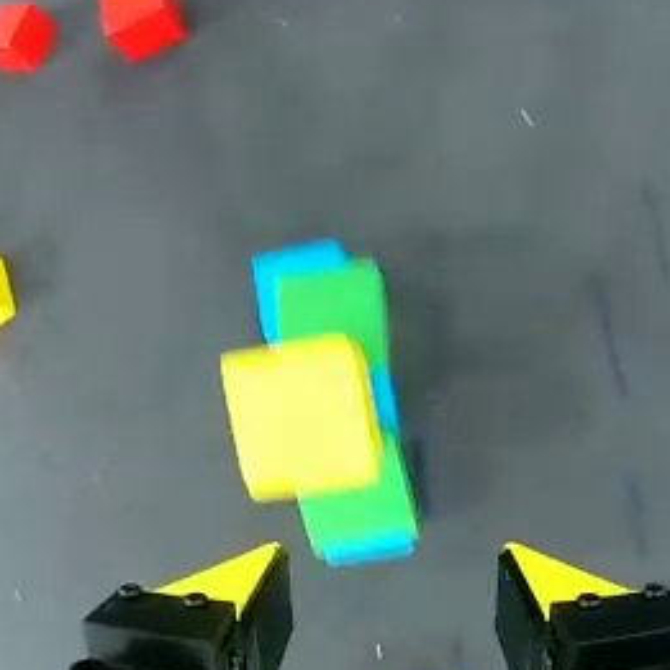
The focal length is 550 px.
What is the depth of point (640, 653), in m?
0.067
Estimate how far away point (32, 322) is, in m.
0.206
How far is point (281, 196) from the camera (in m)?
0.207
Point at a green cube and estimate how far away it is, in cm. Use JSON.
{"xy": [335, 299], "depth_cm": 14.6}
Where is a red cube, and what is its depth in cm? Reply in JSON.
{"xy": [142, 14], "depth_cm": 18.3}
